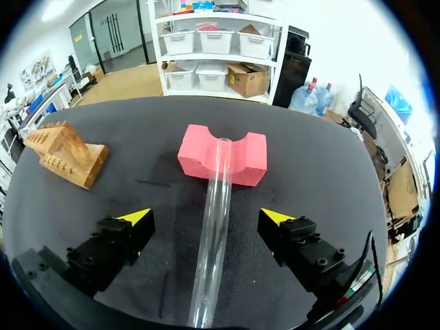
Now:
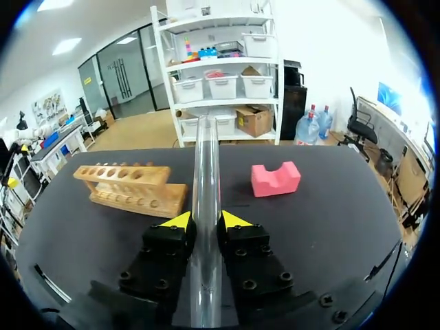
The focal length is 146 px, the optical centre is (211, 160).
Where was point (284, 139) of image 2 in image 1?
[278, 105]
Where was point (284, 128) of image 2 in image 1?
[279, 94]
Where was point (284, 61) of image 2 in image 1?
[291, 27]
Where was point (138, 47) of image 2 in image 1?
[134, 1]
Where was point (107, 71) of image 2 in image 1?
[99, 27]
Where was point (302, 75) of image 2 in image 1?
[308, 46]
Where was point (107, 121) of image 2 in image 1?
[96, 76]
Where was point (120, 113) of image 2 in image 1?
[111, 67]
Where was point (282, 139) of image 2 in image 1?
[274, 104]
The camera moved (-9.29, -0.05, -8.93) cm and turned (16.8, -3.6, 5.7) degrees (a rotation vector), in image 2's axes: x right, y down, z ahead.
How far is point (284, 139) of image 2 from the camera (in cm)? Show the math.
In image 1: (278, 105)
Lens distortion: too large to triangulate
Depth ~ 167.0 cm
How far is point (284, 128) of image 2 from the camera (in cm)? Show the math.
In image 1: (279, 94)
Lens distortion: too large to triangulate
Depth ~ 157.1 cm
